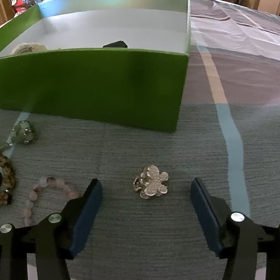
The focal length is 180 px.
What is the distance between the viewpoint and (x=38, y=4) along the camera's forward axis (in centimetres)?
23.2

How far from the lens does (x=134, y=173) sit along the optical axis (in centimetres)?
13.3

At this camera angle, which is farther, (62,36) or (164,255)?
(62,36)

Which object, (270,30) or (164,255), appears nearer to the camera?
(164,255)

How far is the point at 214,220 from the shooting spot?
73 mm

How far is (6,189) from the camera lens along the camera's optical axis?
0.392 ft

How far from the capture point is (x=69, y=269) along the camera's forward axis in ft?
0.307

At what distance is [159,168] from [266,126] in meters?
0.118

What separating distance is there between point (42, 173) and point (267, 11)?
2.286m

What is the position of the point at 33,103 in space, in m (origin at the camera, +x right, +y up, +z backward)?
(-0.105, 0.035, -0.156)

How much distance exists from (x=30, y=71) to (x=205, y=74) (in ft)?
0.595

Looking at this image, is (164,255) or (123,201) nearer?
(164,255)

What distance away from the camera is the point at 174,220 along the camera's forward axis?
11.3 centimetres

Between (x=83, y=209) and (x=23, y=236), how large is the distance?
0.035 m

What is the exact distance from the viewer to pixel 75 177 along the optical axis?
13.2cm

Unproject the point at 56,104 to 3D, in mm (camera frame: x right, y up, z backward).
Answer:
(-75, 31, -149)

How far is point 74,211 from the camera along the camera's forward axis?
0.081m

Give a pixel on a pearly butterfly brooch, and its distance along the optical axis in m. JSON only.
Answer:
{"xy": [151, 181], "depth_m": 0.122}
